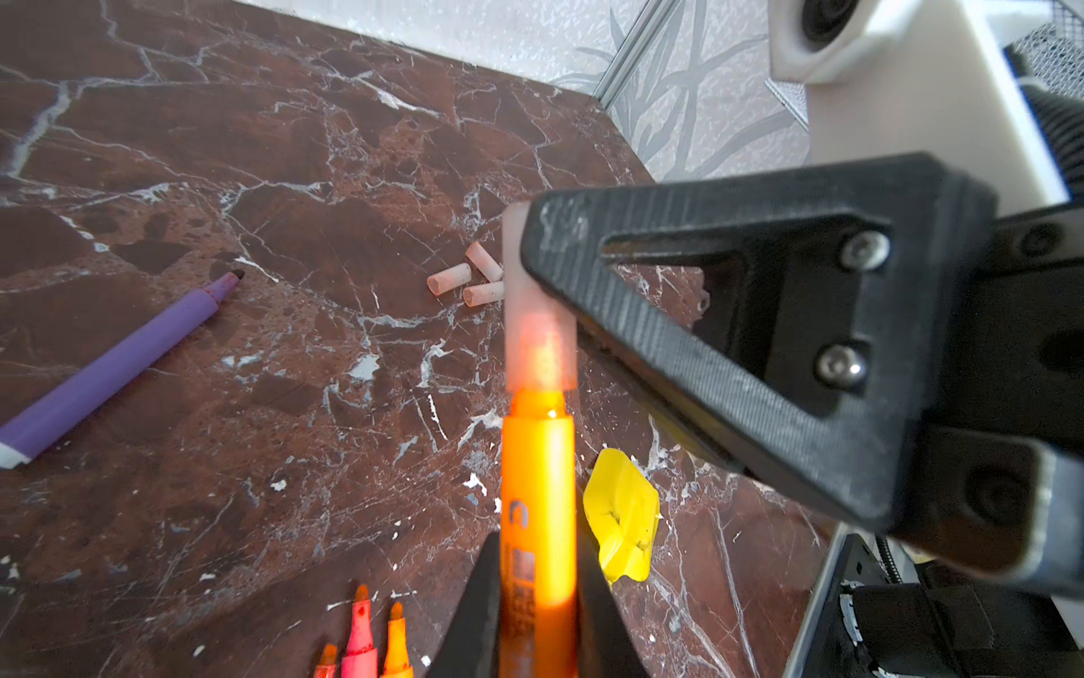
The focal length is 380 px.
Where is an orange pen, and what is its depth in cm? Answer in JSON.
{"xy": [540, 625], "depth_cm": 6.4}
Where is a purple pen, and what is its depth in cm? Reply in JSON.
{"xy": [160, 330], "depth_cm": 19.5}
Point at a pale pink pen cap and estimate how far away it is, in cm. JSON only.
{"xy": [540, 323], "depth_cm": 7.4}
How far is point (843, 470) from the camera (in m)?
0.066
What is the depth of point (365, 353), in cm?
25.7
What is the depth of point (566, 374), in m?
0.074
